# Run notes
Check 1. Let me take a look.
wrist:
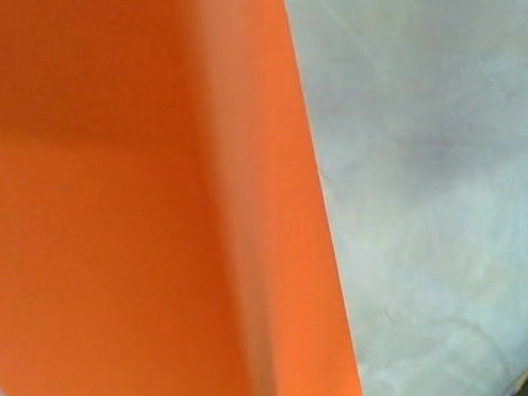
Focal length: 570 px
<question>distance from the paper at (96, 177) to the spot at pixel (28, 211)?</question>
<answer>Best guess: 18 millimetres.</answer>
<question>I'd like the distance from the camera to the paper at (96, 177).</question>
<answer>144 millimetres, roughly.</answer>
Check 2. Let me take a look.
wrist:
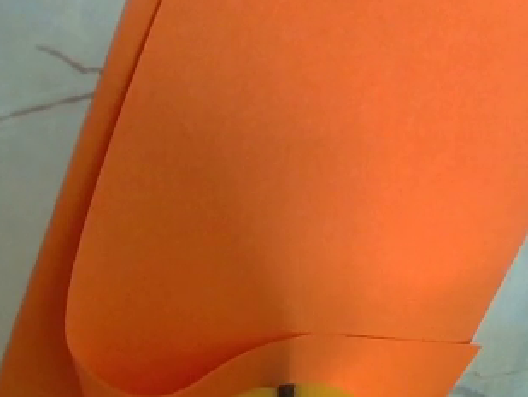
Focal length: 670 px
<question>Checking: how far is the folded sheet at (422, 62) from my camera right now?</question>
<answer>Somewhere near 83 millimetres.</answer>
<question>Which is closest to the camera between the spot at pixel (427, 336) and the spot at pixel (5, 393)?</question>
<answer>It's the spot at pixel (5, 393).</answer>
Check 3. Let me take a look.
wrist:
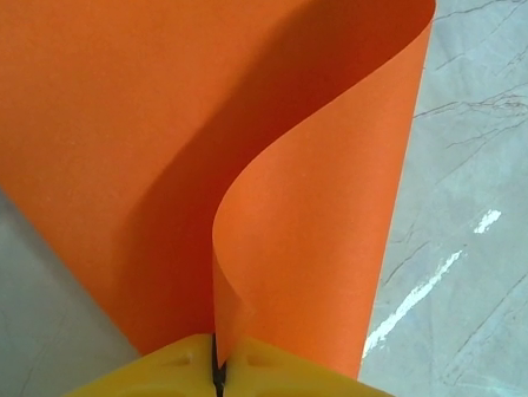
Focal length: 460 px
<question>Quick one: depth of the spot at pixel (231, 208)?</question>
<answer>Its depth is about 91 millimetres.</answer>
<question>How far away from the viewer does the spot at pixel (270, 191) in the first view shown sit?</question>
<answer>Depth: 192 millimetres.</answer>
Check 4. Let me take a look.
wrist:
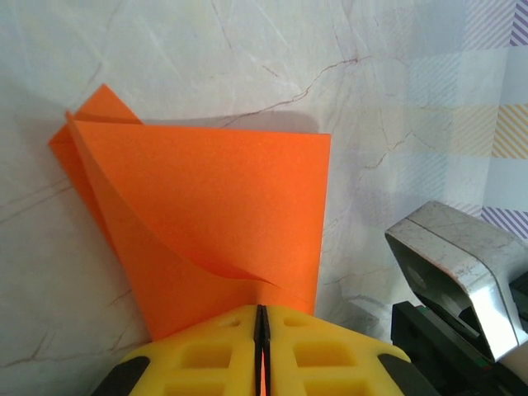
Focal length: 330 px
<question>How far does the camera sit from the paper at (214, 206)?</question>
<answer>Depth: 78 millimetres.</answer>
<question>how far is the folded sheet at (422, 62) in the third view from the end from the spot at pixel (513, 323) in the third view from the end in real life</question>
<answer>Estimated: 95 millimetres.</answer>
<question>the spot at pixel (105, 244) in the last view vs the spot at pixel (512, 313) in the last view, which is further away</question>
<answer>I'd go with the spot at pixel (512, 313) in the last view.</answer>
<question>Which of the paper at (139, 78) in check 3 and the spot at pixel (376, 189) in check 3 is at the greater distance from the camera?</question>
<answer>The spot at pixel (376, 189) in check 3, it's more distant.</answer>
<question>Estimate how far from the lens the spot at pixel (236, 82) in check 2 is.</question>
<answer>The camera is 66 millimetres from the spot at pixel (236, 82) in check 2.</answer>
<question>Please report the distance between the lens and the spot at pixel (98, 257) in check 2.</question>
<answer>It's 63 millimetres away.</answer>
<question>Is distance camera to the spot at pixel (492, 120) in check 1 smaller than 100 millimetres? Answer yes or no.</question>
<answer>no</answer>
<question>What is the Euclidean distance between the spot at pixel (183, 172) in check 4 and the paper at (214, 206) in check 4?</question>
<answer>They're about 12 millimetres apart.</answer>
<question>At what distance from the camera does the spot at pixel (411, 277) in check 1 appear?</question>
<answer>Roughly 276 millimetres from the viewpoint.</answer>
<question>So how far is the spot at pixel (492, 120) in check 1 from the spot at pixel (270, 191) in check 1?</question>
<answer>Looks like 145 millimetres.</answer>
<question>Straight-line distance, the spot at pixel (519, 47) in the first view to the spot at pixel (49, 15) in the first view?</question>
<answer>The distance is about 227 millimetres.</answer>
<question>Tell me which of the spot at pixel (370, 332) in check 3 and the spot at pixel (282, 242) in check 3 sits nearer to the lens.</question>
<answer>The spot at pixel (282, 242) in check 3 is nearer the lens.</answer>
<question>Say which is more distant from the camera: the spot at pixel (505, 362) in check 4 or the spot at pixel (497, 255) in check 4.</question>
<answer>The spot at pixel (505, 362) in check 4 is farther.</answer>
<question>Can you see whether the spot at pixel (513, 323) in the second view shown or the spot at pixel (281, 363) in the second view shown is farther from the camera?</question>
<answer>My answer is the spot at pixel (513, 323) in the second view shown.</answer>
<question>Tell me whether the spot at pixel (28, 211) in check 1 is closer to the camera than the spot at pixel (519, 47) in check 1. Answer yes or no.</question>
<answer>yes</answer>
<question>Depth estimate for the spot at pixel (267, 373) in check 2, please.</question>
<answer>Its depth is about 89 millimetres.</answer>
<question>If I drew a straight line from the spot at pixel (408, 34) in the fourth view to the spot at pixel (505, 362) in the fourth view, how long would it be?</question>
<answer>The distance is about 152 millimetres.</answer>
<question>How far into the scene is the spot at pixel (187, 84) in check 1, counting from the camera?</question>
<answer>The camera is 154 millimetres from the spot at pixel (187, 84) in check 1.</answer>
